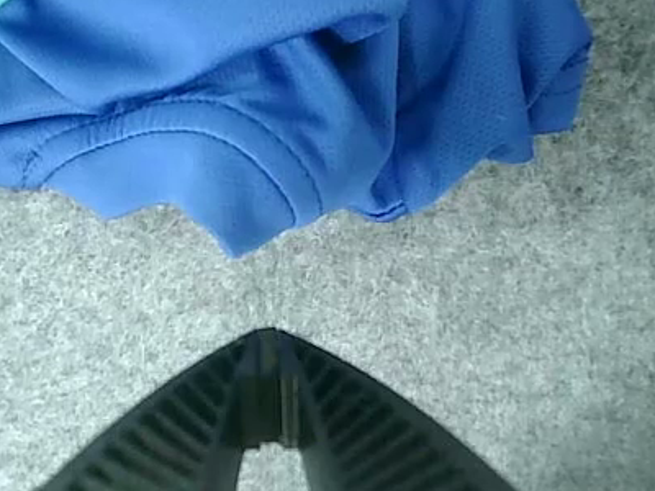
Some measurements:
The spot at pixel [108, 290] nearer to the lens than the spot at pixel [149, 53]? True or false?
Answer:
false
How far away from the viewer does the spot at pixel [205, 441] sit (centimetres)?
Answer:
10.0
Has the spot at pixel [341, 17] got more than 30 centimeters of space between it and the camera? True or false?
Answer:
false
What distance separates the spot at pixel [590, 334] from the camera (centimetres)?
Answer:
20.3
